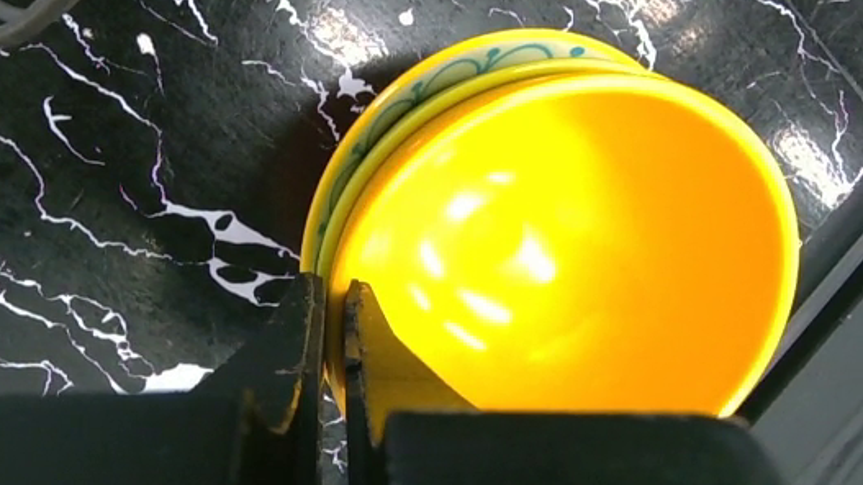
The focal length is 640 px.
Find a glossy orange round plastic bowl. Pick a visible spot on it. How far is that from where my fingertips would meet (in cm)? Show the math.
Where the fingertips would meet: pixel (339, 294), depth ≈ 14.9 cm
Glossy orange round plastic bowl: pixel (577, 244), depth ≈ 18.8 cm
Forward = object depth − fingertip depth = 18.8 − 14.9 = 3.9 cm
Right of the fingertips ≈ 7.0 cm
Down from the fingertips ≈ -0.9 cm
Total distance = √(forward² + right² + down²) = √(3.9² + 7.0² + (-0.9)²) = 8.1 cm
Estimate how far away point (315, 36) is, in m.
0.221
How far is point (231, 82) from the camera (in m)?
0.219
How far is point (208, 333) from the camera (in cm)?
23.3
